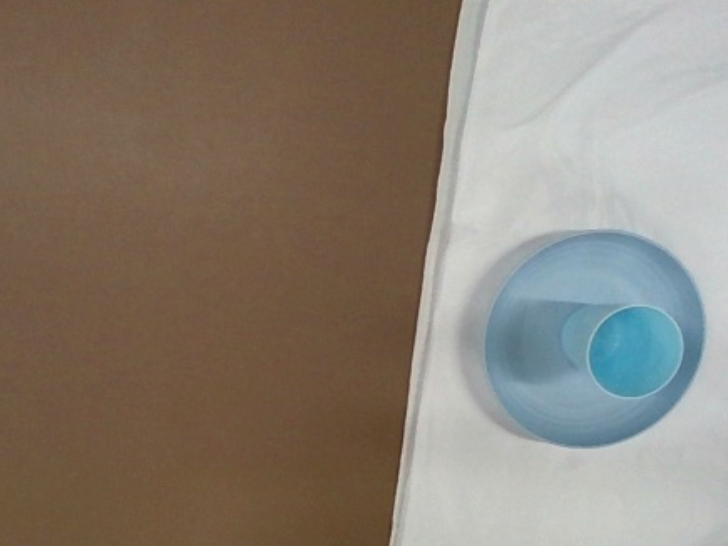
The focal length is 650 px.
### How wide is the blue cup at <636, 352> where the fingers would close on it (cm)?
9.5 centimeters wide.

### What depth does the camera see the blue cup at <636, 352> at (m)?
0.546 meters, roughly.

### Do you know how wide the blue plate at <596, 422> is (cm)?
That'd be about 19.7 centimeters.

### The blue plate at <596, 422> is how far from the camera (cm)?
Roughly 60.2 centimeters from the viewpoint.

